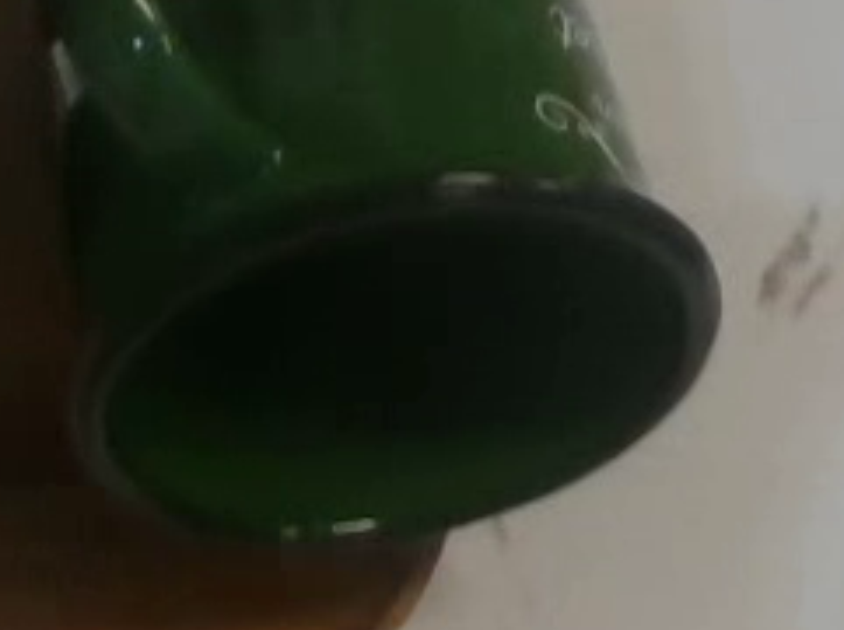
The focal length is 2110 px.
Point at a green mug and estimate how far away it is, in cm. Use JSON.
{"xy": [383, 278], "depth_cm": 33.4}
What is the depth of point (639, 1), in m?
0.44
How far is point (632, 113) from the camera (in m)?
0.43
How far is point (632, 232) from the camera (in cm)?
27.2
